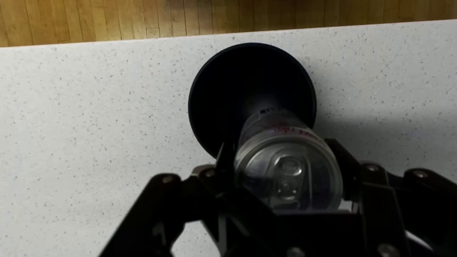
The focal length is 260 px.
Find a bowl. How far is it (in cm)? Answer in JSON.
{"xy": [231, 85], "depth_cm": 28.1}
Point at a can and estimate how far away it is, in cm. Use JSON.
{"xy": [289, 162], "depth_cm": 14.0}
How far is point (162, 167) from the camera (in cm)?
33.3
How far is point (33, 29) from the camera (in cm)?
117.3
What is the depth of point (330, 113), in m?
0.308
